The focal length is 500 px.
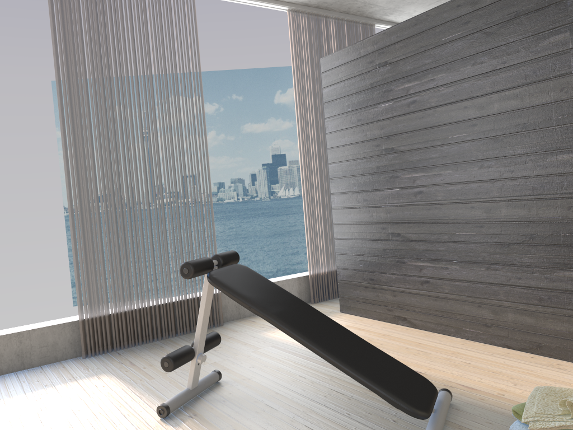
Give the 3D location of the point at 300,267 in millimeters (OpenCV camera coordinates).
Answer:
(929, 3585, 33641)

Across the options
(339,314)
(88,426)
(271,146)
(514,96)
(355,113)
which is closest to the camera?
(88,426)

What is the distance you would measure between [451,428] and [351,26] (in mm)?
4023

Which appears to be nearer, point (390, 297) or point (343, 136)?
point (390, 297)

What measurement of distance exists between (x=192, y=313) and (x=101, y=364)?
882 mm

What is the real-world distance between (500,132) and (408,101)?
2.42 feet

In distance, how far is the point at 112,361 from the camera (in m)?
3.35

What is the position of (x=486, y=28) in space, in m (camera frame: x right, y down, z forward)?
(1.17, -1.09, 2.90)

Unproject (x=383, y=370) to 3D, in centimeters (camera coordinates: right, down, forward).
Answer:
(42, 67, 214)

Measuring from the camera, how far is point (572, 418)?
1.73m

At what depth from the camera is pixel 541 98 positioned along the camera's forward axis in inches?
105

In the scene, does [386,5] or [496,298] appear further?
[386,5]

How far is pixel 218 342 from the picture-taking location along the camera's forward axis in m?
2.73

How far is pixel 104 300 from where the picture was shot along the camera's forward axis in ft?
11.7

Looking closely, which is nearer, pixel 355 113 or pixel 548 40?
pixel 548 40

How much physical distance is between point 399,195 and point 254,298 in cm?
169

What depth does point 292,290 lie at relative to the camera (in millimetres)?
4598

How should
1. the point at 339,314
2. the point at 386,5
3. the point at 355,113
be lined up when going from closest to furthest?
the point at 355,113 < the point at 339,314 < the point at 386,5

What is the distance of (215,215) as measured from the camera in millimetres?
33071

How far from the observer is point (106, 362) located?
335 centimetres

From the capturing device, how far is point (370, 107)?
372 centimetres

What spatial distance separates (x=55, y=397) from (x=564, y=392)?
2.55m

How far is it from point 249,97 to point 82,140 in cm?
3045
